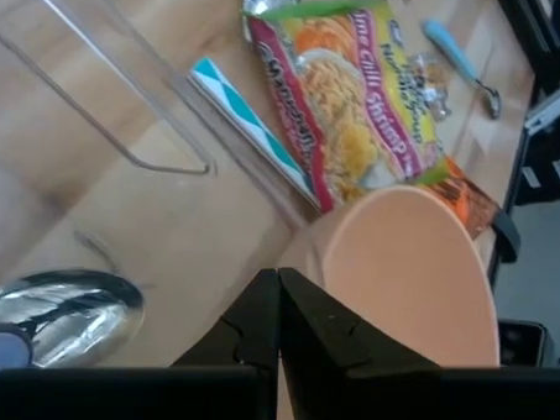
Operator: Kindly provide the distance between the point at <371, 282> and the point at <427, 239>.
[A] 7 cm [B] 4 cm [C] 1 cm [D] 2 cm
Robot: B
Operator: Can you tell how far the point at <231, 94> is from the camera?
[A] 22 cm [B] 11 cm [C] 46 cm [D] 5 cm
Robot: A
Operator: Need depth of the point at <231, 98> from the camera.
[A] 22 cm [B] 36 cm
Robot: A
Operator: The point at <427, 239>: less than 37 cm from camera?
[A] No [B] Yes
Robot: B
